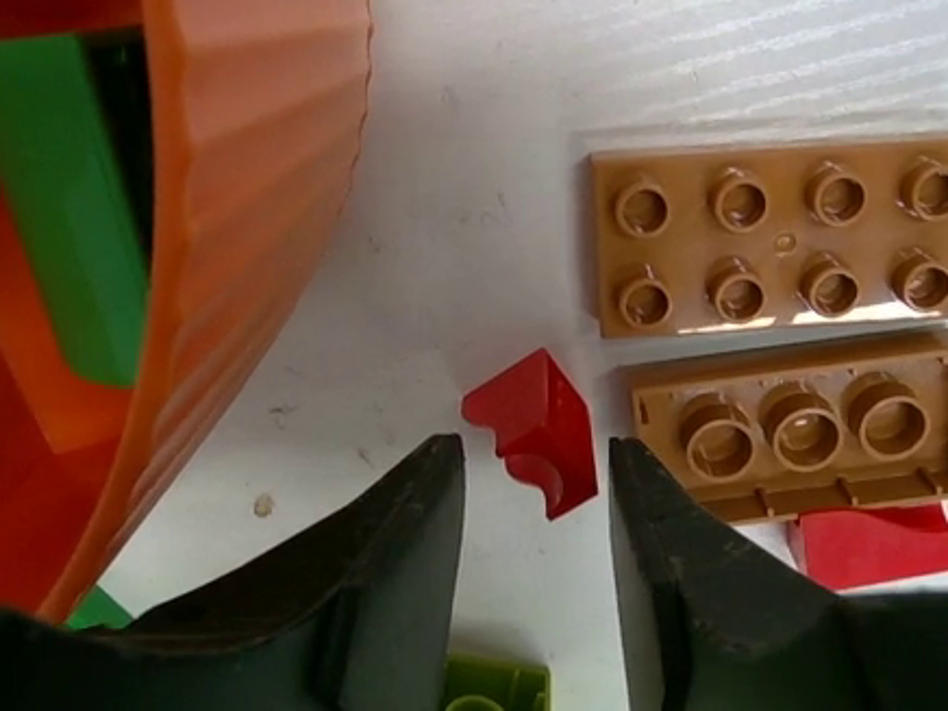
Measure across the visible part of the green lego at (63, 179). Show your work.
Real size ≈ 3.4 cm
Edge pixels: (50, 38), (82, 376)
Size in pixels = √((82 - 50)² + (376 - 38)²) = 340 px
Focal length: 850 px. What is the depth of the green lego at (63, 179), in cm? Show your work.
Distance from the camera = focal length · real size / size in pixels = 850 · 3.4 / 340 = 8.5 cm
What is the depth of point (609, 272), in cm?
14.6
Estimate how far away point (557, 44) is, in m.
0.14
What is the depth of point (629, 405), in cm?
16.6
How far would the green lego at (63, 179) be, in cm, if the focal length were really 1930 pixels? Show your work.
Distance from the camera = focal length · real size / size in pixels = 1930 · 3.4 / 340 = 19.3 cm
